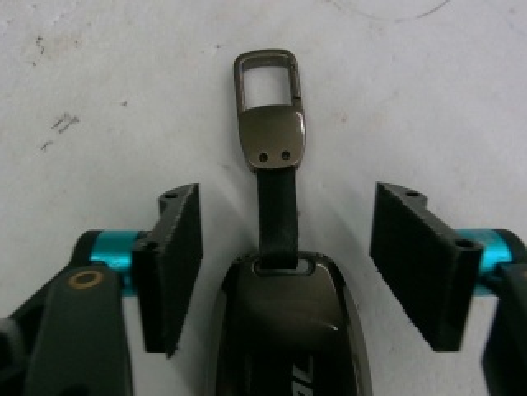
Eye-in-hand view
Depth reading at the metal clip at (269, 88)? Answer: 0.121 metres
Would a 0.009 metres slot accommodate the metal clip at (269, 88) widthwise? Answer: no
